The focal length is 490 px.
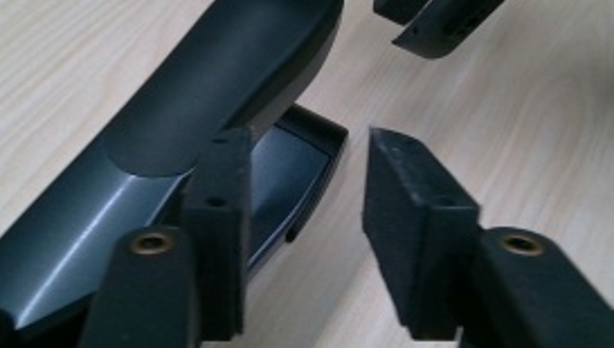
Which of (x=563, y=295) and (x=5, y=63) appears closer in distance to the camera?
(x=563, y=295)

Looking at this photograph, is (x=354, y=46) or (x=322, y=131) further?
(x=354, y=46)

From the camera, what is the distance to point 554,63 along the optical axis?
270 millimetres

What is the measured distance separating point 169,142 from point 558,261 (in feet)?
0.28

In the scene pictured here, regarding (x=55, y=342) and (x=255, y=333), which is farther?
(x=255, y=333)

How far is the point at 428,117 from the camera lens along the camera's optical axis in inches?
9.62

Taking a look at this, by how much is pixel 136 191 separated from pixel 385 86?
17.0cm

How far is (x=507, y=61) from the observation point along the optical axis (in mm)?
270

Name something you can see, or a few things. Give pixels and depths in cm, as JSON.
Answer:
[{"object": "black stapler", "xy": [230, 70], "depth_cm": 12.7}]

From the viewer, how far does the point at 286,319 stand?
187 millimetres

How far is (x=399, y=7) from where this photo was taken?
8.16 inches

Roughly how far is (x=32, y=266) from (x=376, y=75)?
0.646ft

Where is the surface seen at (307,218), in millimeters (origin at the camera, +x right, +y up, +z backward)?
(0, -19, -207)

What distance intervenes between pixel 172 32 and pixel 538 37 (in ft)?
0.68

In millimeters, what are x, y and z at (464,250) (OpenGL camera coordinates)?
(26, -12, -81)

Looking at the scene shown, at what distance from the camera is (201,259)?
0.08 metres

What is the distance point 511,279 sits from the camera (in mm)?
68

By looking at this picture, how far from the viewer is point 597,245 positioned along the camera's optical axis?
0.21 meters
